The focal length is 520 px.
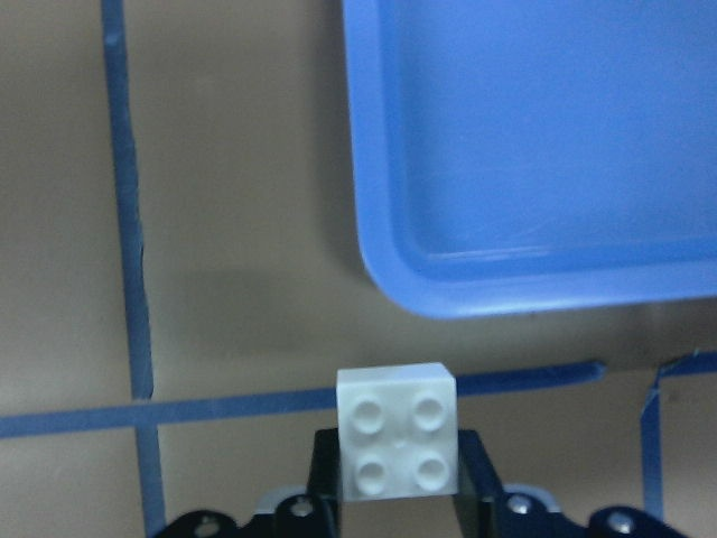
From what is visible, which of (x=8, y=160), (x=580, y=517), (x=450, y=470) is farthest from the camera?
(x=580, y=517)

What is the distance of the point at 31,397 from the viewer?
0.746ft

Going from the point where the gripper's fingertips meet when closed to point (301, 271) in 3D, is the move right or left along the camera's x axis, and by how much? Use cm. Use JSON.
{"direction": "left", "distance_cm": 3.9}

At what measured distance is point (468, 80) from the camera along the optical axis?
9.15 inches

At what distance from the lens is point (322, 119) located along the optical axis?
230 millimetres

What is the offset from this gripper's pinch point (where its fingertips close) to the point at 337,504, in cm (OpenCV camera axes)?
(-1.8, -0.2, -3.6)

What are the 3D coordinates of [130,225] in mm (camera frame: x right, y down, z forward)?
(-102, -19, 227)

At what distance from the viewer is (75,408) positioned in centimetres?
22.8

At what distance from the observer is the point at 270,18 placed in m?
0.228

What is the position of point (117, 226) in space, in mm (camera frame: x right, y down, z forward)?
(-108, -18, 227)

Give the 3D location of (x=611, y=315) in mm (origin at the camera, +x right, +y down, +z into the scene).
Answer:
(114, 22, 239)

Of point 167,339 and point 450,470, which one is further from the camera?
point 167,339

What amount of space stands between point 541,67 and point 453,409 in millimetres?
167

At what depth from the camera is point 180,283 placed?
0.752 ft

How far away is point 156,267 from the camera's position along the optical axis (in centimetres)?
22.8

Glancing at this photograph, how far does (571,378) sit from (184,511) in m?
0.186

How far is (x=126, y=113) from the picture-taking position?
0.225 meters

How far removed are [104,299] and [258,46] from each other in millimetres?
130

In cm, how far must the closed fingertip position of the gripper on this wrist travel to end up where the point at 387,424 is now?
2.3

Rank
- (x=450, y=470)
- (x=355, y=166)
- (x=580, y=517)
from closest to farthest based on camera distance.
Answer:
(x=450, y=470) → (x=355, y=166) → (x=580, y=517)

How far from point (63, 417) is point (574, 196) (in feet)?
0.819

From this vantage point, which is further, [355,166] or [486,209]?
[486,209]

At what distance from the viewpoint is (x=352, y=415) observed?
0.474 feet

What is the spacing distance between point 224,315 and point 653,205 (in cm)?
20.3

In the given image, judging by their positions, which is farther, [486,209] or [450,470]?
[486,209]

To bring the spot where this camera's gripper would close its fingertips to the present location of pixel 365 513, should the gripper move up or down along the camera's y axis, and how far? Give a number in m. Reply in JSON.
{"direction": "down", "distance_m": 0.054}

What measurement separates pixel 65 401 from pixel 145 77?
0.481 feet
